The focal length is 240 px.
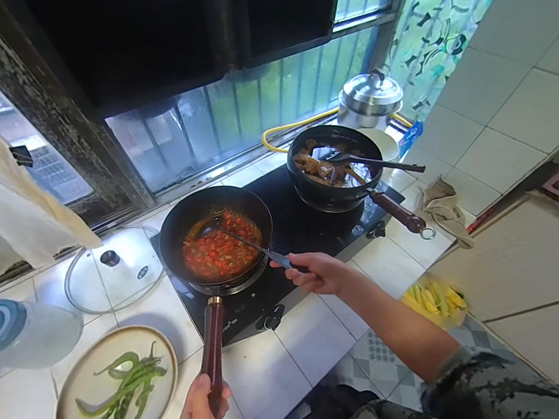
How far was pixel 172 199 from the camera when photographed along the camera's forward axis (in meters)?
0.814

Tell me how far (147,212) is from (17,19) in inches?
20.26

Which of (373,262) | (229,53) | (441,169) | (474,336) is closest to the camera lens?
(229,53)

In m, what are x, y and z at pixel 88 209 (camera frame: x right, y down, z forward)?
(-0.568, 0.000, 0.710)

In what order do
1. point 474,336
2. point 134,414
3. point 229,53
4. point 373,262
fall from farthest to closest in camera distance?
point 474,336 > point 373,262 > point 229,53 > point 134,414

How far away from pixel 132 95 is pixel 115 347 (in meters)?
0.600

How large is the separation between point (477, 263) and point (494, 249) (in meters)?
0.140

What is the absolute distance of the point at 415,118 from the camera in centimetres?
105.0

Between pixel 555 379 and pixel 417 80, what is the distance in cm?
151.4

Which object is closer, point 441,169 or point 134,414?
point 134,414

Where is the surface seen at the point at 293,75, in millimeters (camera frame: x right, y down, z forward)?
(54, -523, 936)

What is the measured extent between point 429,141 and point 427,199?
7.40 inches

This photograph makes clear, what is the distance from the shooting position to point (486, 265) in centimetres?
112.9

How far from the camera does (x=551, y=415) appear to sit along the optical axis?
0.217 metres

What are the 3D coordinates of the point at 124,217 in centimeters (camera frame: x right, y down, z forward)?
(-48.4, 2.5, 74.9)

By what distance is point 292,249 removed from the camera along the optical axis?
66.9 cm

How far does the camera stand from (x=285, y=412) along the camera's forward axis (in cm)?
51.3

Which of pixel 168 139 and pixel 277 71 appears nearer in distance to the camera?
pixel 168 139

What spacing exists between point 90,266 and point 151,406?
406 mm

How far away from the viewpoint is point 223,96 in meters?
0.813

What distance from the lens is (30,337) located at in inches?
20.63

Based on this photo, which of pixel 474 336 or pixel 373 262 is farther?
pixel 474 336

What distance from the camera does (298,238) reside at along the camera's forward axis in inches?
27.06
